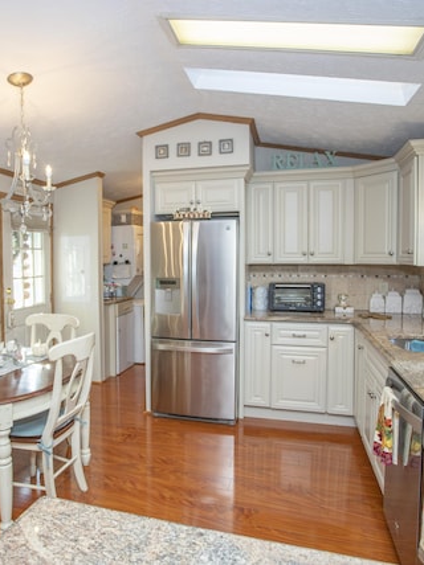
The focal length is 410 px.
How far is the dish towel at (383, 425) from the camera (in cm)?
188.2
